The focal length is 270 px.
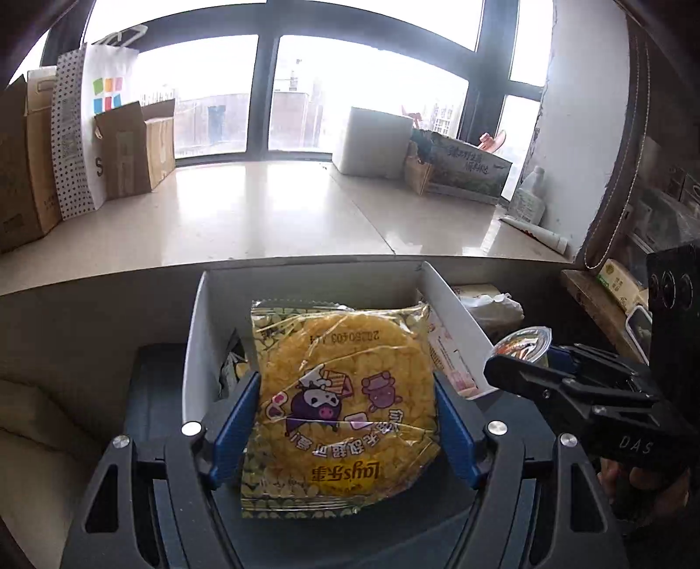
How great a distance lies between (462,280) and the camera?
411 mm

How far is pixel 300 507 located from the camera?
0.086 meters

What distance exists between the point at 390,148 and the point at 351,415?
657 millimetres

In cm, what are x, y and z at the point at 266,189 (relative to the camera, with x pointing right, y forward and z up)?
(-15.2, 47.0, 21.8)

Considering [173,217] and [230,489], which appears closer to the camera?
[230,489]

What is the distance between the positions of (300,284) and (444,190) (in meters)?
0.514

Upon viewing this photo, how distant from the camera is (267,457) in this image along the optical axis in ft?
0.300

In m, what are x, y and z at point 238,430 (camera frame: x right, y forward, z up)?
(-0.037, 0.080, -0.044)

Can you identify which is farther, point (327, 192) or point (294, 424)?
point (327, 192)

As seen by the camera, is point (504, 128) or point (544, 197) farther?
point (504, 128)

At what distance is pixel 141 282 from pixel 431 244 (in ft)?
1.314

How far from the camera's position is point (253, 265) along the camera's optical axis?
0.291 meters

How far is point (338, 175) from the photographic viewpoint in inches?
23.83

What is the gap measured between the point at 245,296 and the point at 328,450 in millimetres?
257

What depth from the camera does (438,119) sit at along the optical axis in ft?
2.429

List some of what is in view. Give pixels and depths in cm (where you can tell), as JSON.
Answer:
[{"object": "cup", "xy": [525, 344], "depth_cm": 15.8}, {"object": "white box", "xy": [195, 333], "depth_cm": 21.4}, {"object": "dark-framed window", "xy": [267, 88]}, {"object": "yellow crisp packet", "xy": [341, 412], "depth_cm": 9.7}, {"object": "dotted paper bag", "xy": [72, 140]}, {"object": "printed carton", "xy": [473, 171], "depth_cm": 60.4}]

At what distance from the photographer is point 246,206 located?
40.0 centimetres

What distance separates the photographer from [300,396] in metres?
0.100
